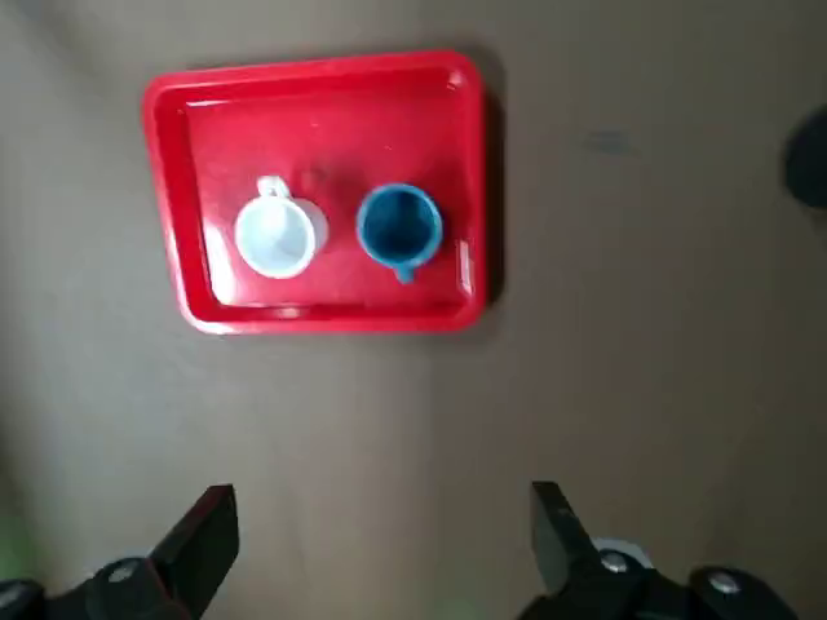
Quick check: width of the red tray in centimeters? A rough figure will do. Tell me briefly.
About 33 cm across.

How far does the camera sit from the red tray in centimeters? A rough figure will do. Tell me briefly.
Somewhere near 49 cm.

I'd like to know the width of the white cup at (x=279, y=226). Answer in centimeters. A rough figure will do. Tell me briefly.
Close to 8 cm.

